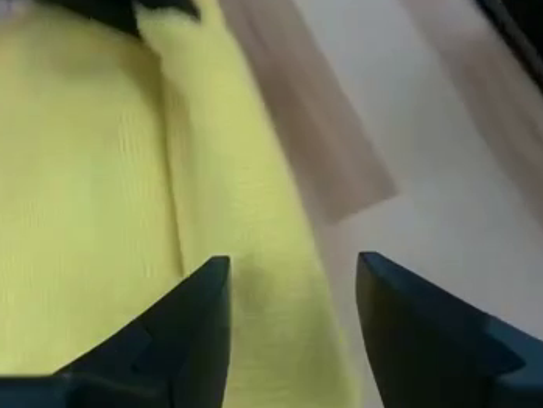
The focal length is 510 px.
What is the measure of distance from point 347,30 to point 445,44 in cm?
3.5

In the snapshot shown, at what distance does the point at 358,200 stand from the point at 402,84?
4.5 centimetres

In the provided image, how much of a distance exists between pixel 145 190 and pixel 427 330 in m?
0.111

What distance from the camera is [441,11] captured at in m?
0.183

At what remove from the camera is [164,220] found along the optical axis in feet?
0.521

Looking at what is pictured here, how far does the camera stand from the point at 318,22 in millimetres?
184

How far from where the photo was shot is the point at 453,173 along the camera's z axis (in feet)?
0.540

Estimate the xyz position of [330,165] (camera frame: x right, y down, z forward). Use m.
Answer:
(0.019, -0.013, 0.167)

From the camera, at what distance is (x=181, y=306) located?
79mm

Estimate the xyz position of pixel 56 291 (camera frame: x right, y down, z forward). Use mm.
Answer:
(-68, 28, 157)

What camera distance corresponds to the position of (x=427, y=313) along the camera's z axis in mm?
76

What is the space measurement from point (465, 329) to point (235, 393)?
7.3cm

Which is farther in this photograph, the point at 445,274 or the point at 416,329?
the point at 445,274

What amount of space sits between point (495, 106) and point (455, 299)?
111 millimetres

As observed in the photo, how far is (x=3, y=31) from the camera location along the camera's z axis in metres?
0.178

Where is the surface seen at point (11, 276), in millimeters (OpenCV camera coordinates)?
(-84, 23, 159)

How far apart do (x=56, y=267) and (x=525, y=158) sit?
155mm

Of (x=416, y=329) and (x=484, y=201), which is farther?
(x=484, y=201)

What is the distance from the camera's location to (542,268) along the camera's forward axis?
0.502ft

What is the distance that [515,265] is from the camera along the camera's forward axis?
0.154 metres

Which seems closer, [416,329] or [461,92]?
[416,329]
